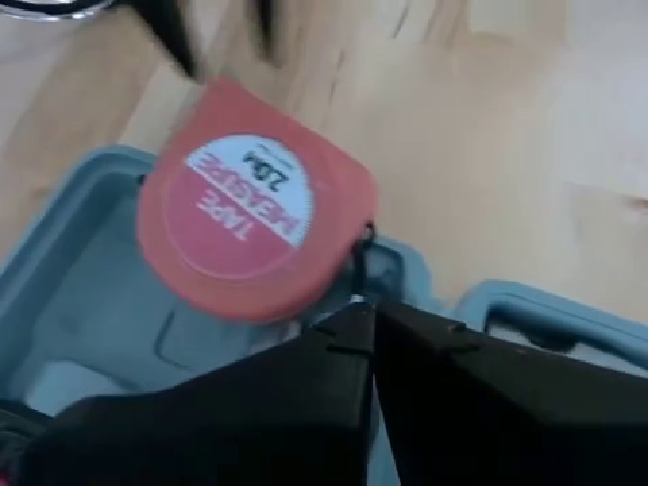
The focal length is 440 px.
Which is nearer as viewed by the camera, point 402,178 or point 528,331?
point 528,331

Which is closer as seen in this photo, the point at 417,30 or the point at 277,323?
the point at 277,323

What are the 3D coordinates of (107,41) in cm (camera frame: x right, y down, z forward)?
(-10.1, -9.4, 20.3)

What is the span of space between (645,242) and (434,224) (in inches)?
3.21

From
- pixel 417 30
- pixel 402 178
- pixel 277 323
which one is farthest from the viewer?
pixel 417 30

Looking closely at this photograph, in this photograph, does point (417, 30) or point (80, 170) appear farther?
point (417, 30)

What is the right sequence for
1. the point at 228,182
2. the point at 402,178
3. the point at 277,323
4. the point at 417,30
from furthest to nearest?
the point at 417,30, the point at 402,178, the point at 277,323, the point at 228,182

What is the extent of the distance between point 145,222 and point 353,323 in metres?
0.07

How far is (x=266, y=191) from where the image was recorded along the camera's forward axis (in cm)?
12.2

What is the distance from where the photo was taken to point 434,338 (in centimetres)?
7.1

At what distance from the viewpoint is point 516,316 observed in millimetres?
136

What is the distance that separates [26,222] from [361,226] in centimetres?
12.9

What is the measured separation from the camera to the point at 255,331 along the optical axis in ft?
0.48

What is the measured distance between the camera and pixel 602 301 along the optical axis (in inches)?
6.07

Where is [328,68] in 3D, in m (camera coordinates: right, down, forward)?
(0.002, -0.079, 0.198)

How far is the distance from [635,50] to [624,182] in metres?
0.08

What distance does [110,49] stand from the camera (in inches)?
7.91

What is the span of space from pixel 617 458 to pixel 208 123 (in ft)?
0.40

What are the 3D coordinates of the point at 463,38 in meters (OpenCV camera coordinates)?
(0.067, -0.098, 0.208)

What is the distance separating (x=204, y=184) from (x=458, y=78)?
0.437ft

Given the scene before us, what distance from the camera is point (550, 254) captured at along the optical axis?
16.1 centimetres

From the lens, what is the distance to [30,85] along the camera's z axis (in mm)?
191

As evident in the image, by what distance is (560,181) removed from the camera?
175 millimetres
